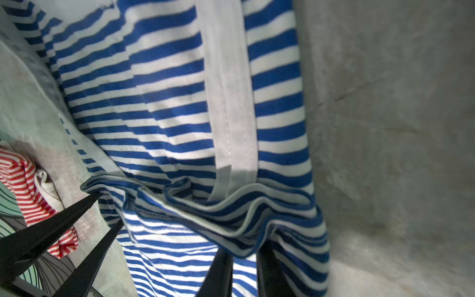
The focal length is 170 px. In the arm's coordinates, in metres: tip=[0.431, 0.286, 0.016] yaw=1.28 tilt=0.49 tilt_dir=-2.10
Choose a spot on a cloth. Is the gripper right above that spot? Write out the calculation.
Cloth: pixel (129, 60)
Where the gripper would land: (246, 233)
Error right in the picture ≈ -0.061 m
Error up in the picture ≈ 0.089 m
Picture right, in the arm's axes = (cos(yaw), sin(yaw)) = (cos(1.28), sin(1.28)) = (0.287, 0.958)
Picture up, in the arm's axes = (-sin(yaw), cos(yaw)) = (-0.958, 0.287)
Move = error right · picture right + error up · picture up = -0.061 · (0.287, 0.958) + 0.089 · (-0.958, 0.287) = (-0.103, -0.033) m
Target = tip + move = (0.431, 0.286) + (-0.103, -0.033) = (0.328, 0.253) m
Length of the move = √((-0.103)² + (-0.033)²) = 0.108 m
Lined up (within 0.02 m)? 0.108 ≥ 0.02, so no
